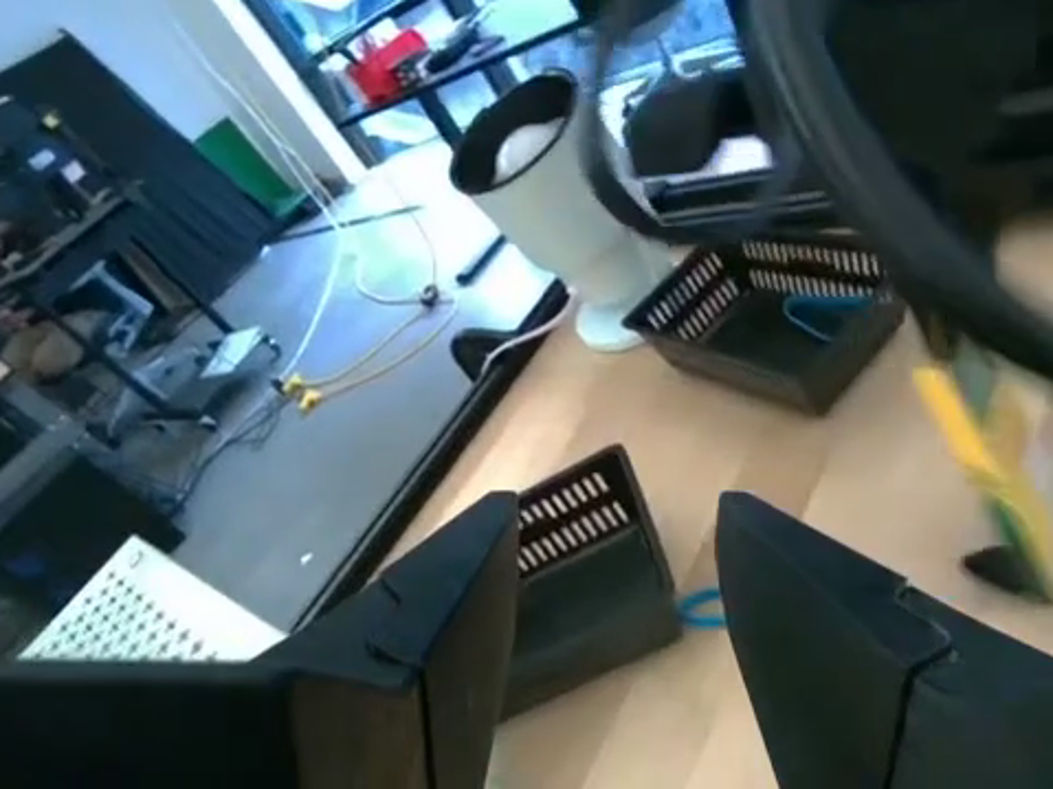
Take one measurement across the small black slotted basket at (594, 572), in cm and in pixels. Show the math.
Physical size ≈ 10.8 cm
Edge pixels: (530, 489), (601, 674)
Size in the image = sqrt((601 - 530)^2 + (674 - 489)^2) = 198 px
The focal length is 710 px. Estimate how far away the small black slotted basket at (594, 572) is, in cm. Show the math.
Distance = focal length * physical size / size in the image = 710 * 10.8 / 198 = 38.7 cm
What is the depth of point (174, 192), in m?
4.139
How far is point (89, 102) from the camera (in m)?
3.904
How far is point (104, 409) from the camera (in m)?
3.573
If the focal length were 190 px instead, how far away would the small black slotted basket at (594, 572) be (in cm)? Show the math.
Distance = focal length * physical size / size in the image = 190 * 10.8 / 198 = 10.4 cm
